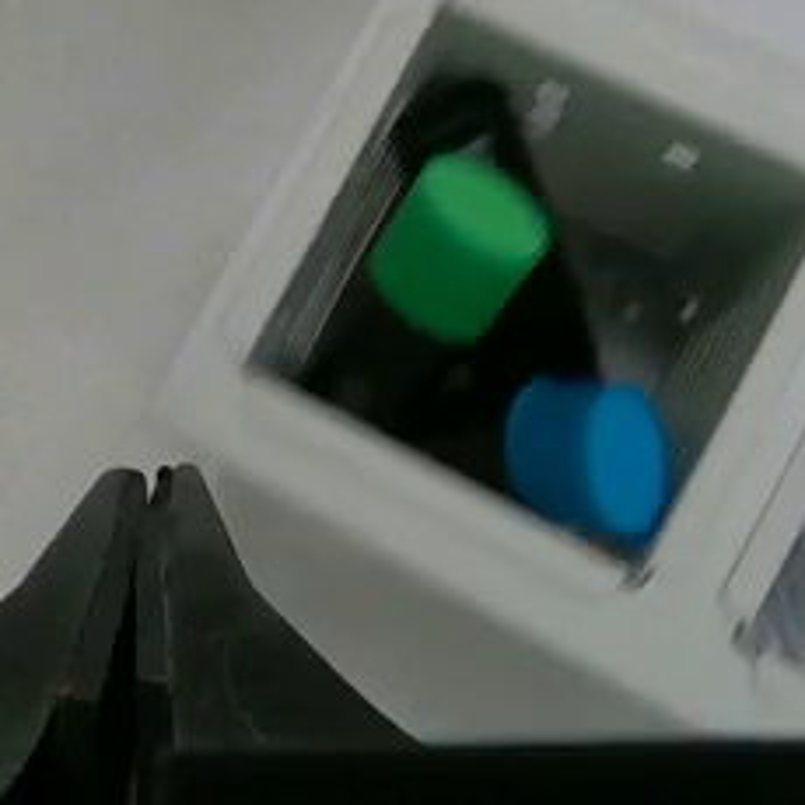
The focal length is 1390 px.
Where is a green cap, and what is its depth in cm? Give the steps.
Pixel: (463, 239)
Edge pixels: (402, 319), (507, 179)
Span in the image = √((507 − 402)² + (319 − 179)²) = 175 px
True span ≈ 3.3 cm
Depth = focal length × true span ÷ span in the image = 1390 × 3.3 ÷ 175 = 26.2 cm
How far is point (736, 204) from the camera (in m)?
0.25
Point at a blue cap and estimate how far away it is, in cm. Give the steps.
Pixel: (589, 449)
Edge pixels: (506, 451), (667, 467)
Span in the image = √((667 − 506)² + (467 − 451)²) = 162 px
True span ≈ 2.7 cm
Depth = focal length × true span ÷ span in the image = 1390 × 2.7 ÷ 162 = 23.2 cm
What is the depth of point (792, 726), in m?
0.21
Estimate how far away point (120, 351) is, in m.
0.37
